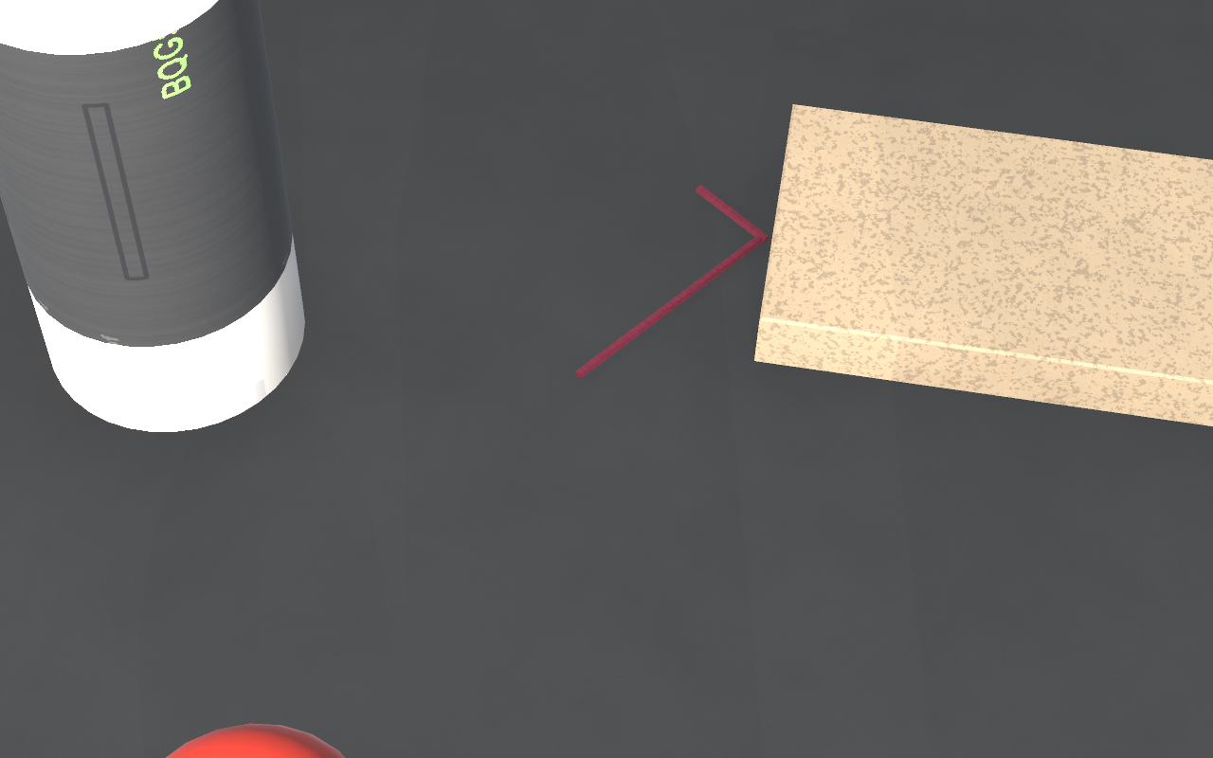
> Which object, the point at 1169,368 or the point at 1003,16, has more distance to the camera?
point at 1003,16
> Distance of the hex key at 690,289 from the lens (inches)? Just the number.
25.3
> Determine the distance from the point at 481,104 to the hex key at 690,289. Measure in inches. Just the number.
4.1
